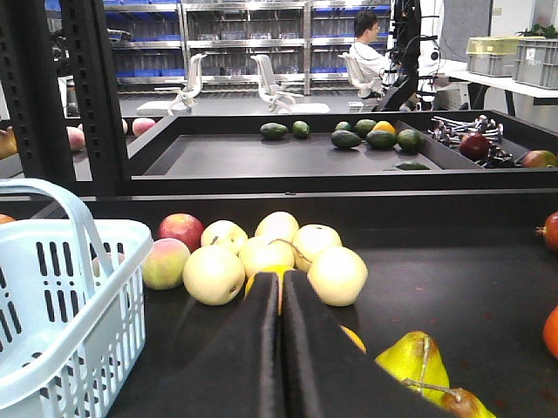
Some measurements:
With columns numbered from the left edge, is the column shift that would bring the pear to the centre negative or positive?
negative
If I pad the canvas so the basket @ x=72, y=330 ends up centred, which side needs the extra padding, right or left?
left
